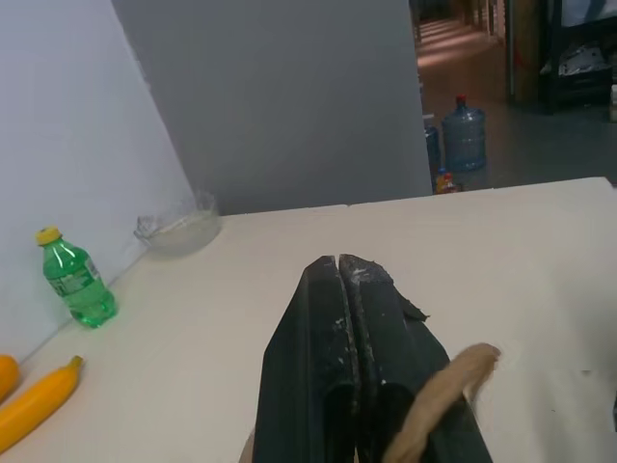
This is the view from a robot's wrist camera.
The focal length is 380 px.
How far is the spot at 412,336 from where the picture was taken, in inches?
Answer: around 2.6 in
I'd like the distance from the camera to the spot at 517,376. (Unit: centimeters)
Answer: around 31.4 cm
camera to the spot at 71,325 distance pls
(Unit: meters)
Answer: around 0.583 m
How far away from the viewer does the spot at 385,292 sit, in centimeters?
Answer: around 7.5 cm
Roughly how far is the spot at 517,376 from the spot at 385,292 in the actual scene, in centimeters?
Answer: around 30.7 cm
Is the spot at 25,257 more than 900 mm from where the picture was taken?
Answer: no
